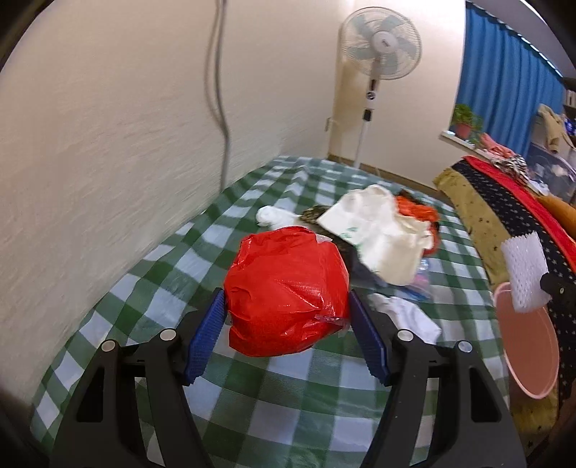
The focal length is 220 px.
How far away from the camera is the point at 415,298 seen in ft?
0.755

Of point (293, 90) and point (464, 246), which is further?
point (293, 90)

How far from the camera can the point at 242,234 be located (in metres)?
0.268

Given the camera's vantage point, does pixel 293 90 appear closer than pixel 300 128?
Yes

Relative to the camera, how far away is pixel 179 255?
210mm

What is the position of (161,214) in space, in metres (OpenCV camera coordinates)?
(-0.153, -0.025, 0.237)

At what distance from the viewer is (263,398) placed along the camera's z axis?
133 millimetres

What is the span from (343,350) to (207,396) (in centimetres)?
12.2

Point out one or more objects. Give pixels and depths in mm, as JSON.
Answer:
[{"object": "crumpled red plastic bag", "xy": [288, 288], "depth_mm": 105}, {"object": "green checked tablecloth", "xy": [151, 288], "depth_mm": 176}]

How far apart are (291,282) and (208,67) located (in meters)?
0.276

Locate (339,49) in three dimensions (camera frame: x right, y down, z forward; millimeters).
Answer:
(273, -990, 847)

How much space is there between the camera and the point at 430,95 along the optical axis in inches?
39.79

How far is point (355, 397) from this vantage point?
0.139m

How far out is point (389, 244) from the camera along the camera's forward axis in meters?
0.230

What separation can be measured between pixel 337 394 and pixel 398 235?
0.180m

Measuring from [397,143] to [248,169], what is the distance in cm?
129.7

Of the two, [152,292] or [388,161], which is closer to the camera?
[152,292]

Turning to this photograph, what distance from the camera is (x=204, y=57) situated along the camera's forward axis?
0.630 ft
